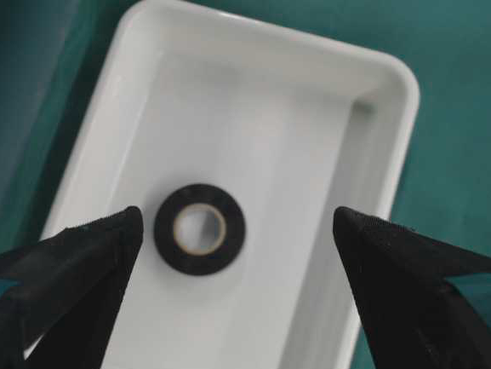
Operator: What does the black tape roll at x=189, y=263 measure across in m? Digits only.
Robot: 0.065
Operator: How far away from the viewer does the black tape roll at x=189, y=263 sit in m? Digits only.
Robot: 0.388
